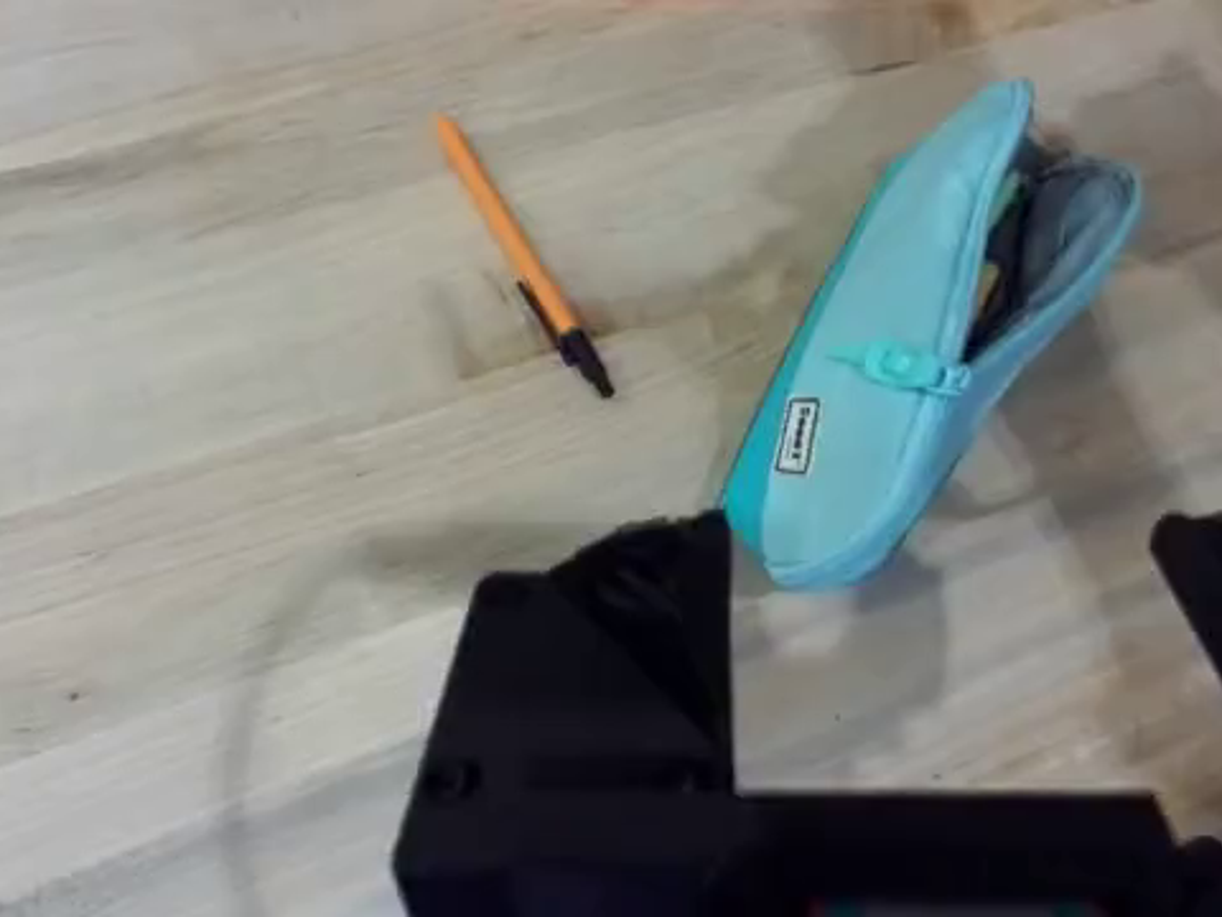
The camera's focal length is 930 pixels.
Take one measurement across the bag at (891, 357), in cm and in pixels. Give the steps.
Real size ≈ 23.2 cm
Edge pixels: (746, 541), (1051, 156)
Apparent size = √((1051 - 746)² + (541 - 156)²) = 491 px
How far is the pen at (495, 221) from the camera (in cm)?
41.4
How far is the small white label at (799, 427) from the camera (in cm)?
39.5
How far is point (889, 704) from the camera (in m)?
0.43
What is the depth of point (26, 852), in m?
0.35
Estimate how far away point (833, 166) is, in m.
0.45
